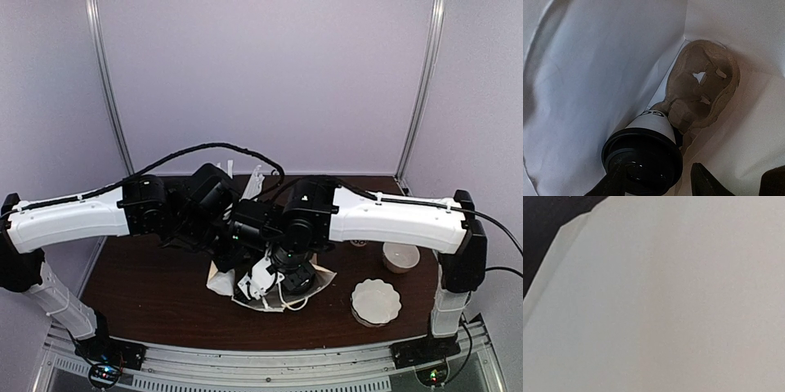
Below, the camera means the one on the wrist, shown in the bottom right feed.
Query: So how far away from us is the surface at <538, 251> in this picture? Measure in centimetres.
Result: 32.4
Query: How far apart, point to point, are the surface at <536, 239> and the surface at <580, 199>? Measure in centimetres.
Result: 7.5
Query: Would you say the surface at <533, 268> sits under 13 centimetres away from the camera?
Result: No
